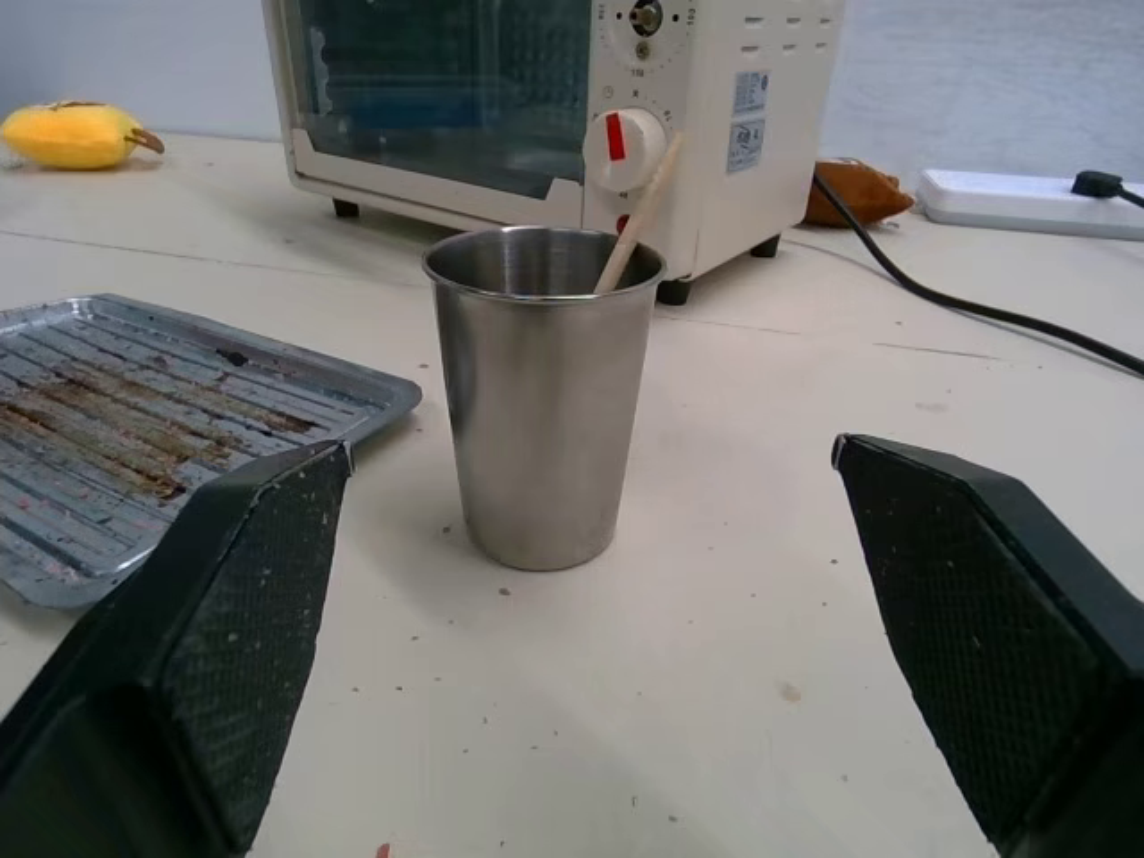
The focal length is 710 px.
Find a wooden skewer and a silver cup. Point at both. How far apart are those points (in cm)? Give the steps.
Wooden skewer: at (621, 267), depth: about 19.8 cm
Silver cup: at (542, 353), depth: about 16.8 cm
Difference in the image plane: about 3.5 cm
Depth difference = 19.8 - 16.8 = 3.0 cm
Total distance = sqrt(difference in the image plane^2 + depth difference^2) = sqrt(3.5^2 + 3.0^2) = 4.6 cm
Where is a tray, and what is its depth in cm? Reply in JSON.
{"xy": [133, 401], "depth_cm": 27.4}
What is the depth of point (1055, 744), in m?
0.061
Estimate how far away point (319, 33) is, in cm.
45.7
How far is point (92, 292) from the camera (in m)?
0.383
